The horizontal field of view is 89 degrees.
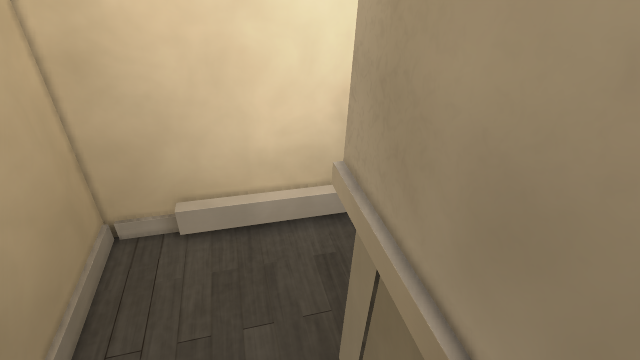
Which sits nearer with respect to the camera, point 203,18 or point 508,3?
point 508,3

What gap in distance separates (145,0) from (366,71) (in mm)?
1191

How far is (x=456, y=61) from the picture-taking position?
419 mm

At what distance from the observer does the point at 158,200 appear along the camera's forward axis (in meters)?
1.888

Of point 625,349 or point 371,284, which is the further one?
point 371,284

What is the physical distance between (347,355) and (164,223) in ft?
4.371

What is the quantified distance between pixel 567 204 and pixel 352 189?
51.7cm

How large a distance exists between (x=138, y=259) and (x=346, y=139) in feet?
5.027

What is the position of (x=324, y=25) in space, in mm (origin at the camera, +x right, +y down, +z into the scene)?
(22, -758, 1607)

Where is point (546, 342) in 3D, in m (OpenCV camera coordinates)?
(0.231, 0.166, 0.334)

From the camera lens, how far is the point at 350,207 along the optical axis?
796 mm

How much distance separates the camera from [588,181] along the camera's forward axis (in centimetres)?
27.6

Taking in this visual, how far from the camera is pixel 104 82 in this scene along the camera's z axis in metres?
1.494

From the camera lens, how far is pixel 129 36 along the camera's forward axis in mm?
1424

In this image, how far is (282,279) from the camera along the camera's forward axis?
1.737 meters

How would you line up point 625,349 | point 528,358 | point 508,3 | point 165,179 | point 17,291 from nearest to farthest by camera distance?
1. point 625,349
2. point 508,3
3. point 528,358
4. point 17,291
5. point 165,179

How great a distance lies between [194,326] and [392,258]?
1.247 meters

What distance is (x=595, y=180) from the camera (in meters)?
0.271

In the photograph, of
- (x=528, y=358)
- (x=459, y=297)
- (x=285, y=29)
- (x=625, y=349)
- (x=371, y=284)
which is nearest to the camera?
(x=625, y=349)

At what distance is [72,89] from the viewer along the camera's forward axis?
1.476 m

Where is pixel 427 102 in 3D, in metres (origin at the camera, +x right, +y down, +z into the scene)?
(0.161, -0.116, 0.490)

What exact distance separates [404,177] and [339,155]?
147.1cm
